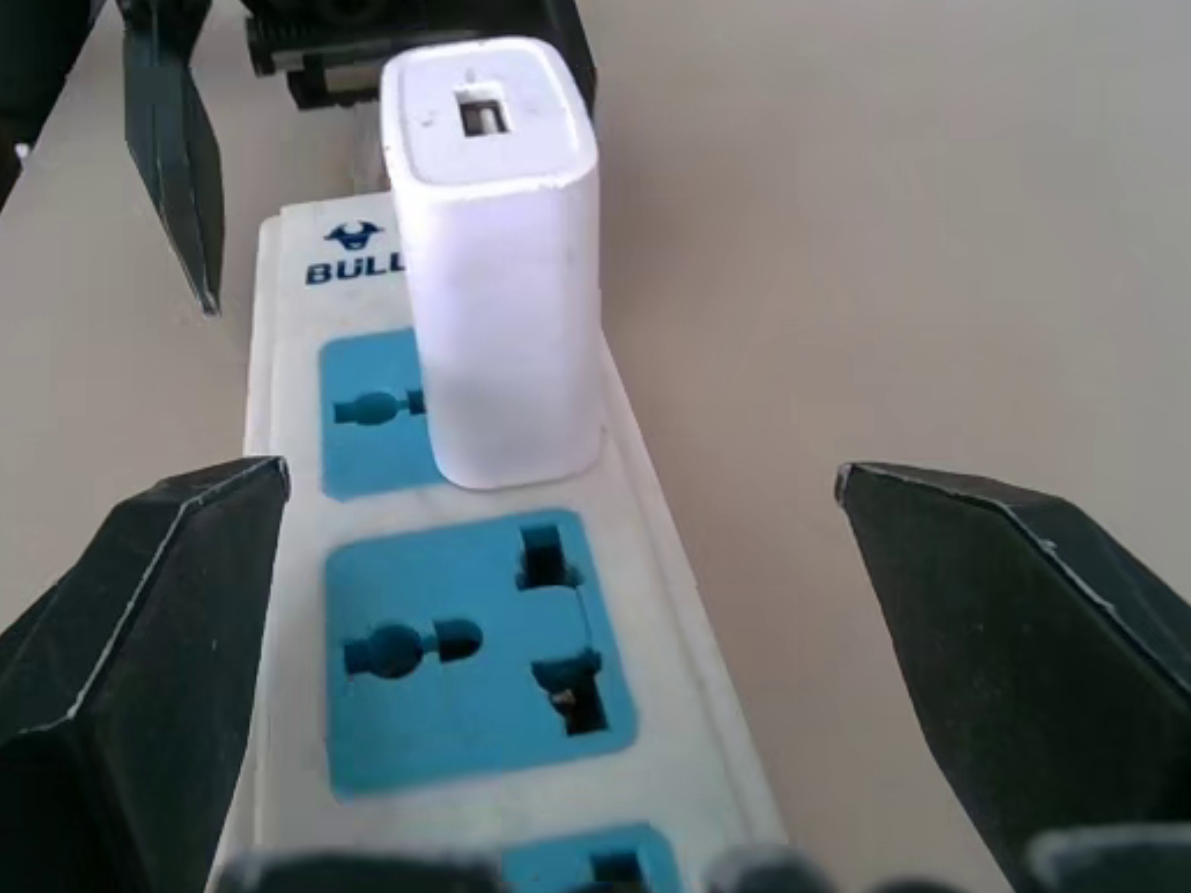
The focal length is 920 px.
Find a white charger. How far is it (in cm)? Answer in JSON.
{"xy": [484, 262], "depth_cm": 10.8}
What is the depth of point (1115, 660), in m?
0.06
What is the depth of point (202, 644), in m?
0.07
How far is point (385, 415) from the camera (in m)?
0.14
